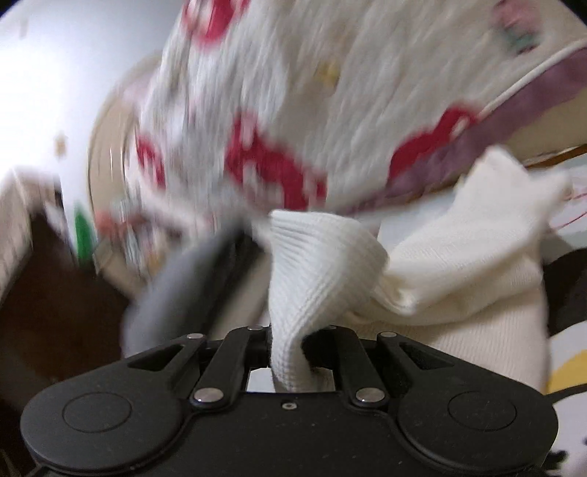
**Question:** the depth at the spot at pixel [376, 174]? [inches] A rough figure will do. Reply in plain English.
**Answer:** From the viewpoint of this photo, the spot at pixel [376, 174] is 17 inches away.

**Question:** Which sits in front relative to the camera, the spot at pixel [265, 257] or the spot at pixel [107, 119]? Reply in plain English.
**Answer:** Between the spot at pixel [265, 257] and the spot at pixel [107, 119], the one that comes first in depth is the spot at pixel [265, 257].

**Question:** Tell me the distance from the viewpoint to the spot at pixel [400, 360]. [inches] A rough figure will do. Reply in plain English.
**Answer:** The camera sees the spot at pixel [400, 360] at a depth of 3 inches.

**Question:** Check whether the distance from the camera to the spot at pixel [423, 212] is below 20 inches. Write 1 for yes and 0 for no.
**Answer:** 1

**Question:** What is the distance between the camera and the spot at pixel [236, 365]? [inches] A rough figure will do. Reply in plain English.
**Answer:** The spot at pixel [236, 365] is at a depth of 3 inches.

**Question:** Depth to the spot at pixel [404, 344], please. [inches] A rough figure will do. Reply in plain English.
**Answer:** From the viewpoint of this photo, the spot at pixel [404, 344] is 3 inches away.

